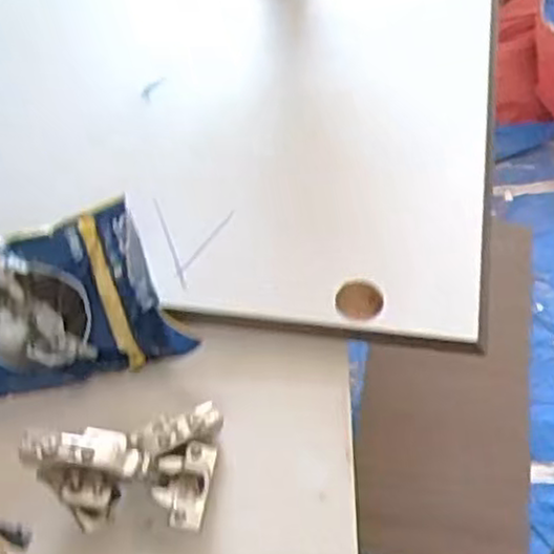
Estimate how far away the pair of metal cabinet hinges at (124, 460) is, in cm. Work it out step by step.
Endpoints: (19, 456), (222, 416)
Actual size ≈ 13.3 cm
Apparent size = √((222 - 19)² + (456 - 416)²) = 207 px
Focal length ≈ 760 px
Depth = focal length · actual size / apparent size = 760 · 13.3 / 207 = 48.8 cm
